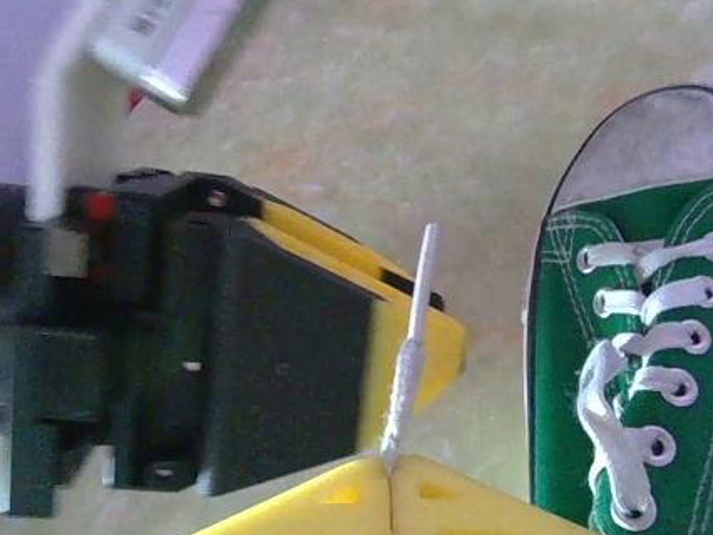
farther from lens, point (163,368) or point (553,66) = point (553,66)
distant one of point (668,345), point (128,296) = point (668,345)
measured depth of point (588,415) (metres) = 0.159
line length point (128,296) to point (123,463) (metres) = 0.036
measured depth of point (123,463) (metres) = 0.144
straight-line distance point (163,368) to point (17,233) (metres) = 0.047
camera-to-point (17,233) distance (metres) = 0.151
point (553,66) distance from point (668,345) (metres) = 0.196
